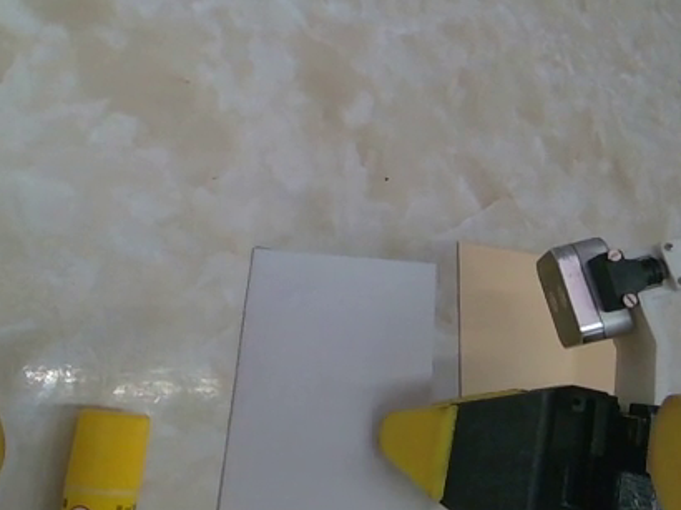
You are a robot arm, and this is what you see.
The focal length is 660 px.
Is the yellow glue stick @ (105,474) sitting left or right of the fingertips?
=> left
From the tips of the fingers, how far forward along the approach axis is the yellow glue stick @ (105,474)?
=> Roughly 3.4in ahead of the tips.
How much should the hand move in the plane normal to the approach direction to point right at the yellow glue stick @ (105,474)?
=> It's 2.9in left and 4.5in down.
